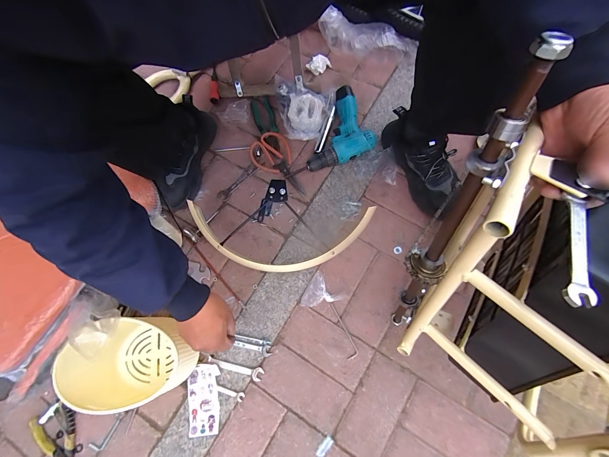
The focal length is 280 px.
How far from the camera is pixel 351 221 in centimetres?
69.5

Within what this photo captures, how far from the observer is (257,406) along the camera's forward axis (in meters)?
0.608

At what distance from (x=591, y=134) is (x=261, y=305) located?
609mm

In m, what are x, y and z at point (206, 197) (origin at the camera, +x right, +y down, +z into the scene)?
(-0.255, -0.080, 0.745)

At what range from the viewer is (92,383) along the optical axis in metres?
0.552

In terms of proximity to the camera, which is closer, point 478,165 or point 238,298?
point 478,165

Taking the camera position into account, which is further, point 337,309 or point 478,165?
point 337,309

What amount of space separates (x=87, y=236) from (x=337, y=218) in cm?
50.3

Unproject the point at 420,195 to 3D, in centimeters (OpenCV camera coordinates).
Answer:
(27.0, -7.8, 65.9)

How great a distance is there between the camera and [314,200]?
0.720 m

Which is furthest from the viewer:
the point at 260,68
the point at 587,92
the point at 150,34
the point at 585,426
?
the point at 260,68

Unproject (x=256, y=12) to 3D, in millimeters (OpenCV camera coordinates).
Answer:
(-44, -199, 261)

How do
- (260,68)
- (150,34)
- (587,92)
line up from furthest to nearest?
(260,68), (587,92), (150,34)

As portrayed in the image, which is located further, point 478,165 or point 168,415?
point 168,415

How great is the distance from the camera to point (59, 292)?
508 mm

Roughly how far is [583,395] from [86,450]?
3.369ft

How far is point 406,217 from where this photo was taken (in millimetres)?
686

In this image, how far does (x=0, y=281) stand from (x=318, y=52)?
0.902 meters

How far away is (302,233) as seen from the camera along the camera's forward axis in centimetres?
70.2

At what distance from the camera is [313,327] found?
0.637 meters

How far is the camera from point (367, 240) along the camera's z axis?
0.683 meters

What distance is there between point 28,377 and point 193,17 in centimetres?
62.9

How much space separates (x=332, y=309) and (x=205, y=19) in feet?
1.846
